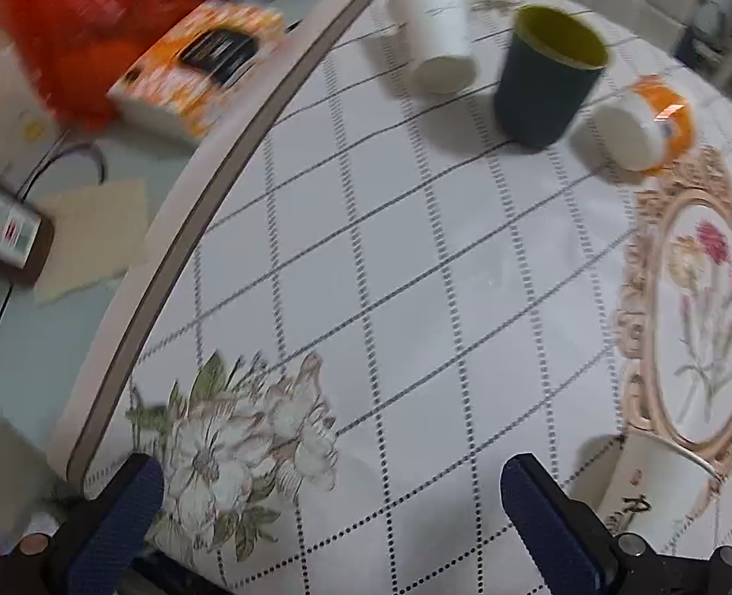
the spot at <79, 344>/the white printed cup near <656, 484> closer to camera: white printed cup near <656, 484>
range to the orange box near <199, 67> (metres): 0.27
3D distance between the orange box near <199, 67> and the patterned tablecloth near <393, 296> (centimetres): 23
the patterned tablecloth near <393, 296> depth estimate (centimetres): 27
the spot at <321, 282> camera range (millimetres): 273
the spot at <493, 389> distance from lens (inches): 10
